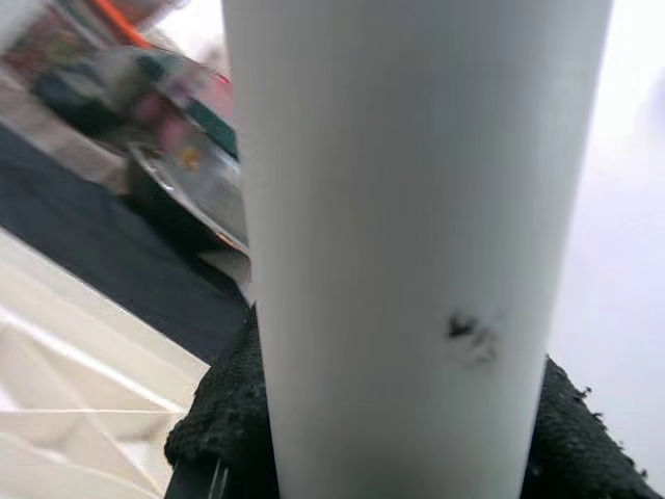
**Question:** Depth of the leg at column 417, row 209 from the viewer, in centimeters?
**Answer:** 4.5 cm

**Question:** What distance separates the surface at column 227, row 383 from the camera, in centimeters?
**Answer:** 6.6 cm

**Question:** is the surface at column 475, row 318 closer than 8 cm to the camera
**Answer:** Yes

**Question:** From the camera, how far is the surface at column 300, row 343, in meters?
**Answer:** 0.055 m

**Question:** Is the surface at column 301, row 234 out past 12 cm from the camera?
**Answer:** No

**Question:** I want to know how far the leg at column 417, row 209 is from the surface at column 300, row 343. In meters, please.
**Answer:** 0.024 m

